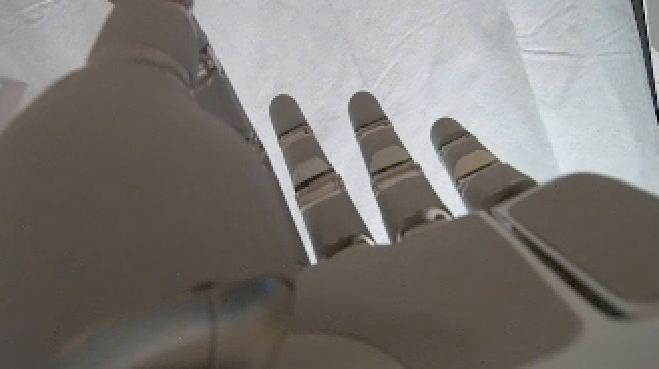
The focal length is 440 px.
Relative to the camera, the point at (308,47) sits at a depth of 21.5 inches.
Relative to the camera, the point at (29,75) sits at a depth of 20.0 inches.
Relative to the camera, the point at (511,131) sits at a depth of 24.6 inches.
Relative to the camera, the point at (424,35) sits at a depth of 22.1 inches.
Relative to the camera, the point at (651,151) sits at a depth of 26.6 inches.
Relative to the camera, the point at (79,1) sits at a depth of 19.7 inches.
